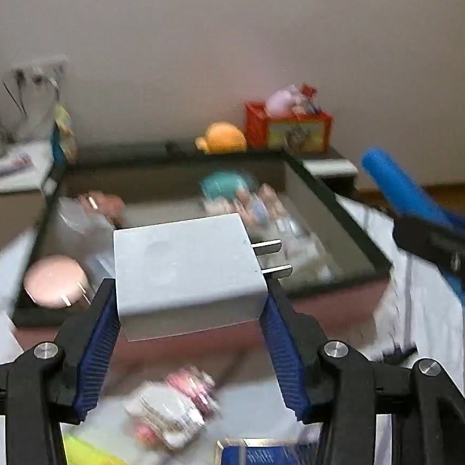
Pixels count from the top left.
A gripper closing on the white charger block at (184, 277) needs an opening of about 4.9 centimetres.
